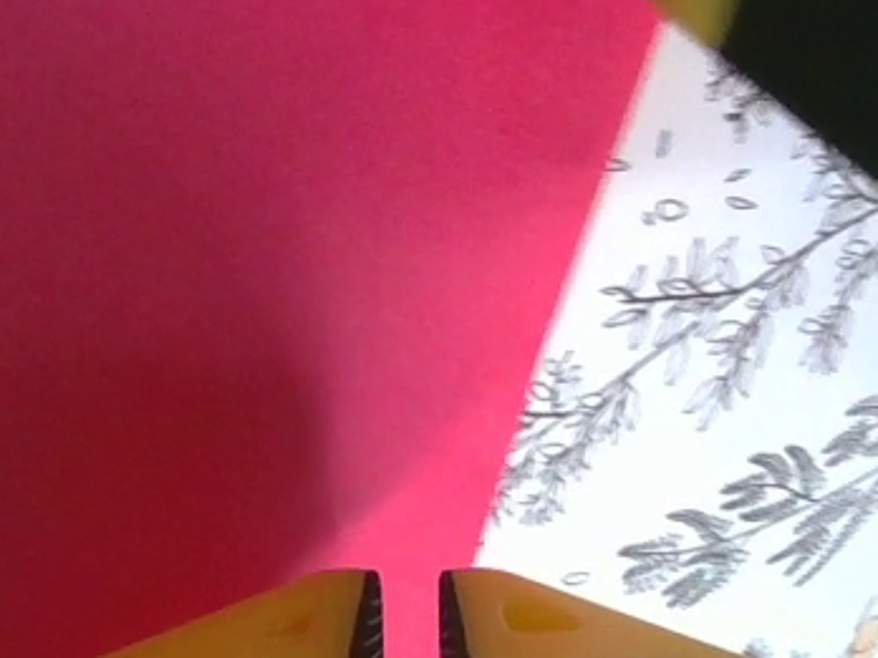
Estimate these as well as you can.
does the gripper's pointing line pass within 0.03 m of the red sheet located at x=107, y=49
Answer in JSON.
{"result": false}
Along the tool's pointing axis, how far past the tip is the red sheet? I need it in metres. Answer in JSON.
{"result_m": 0.013}
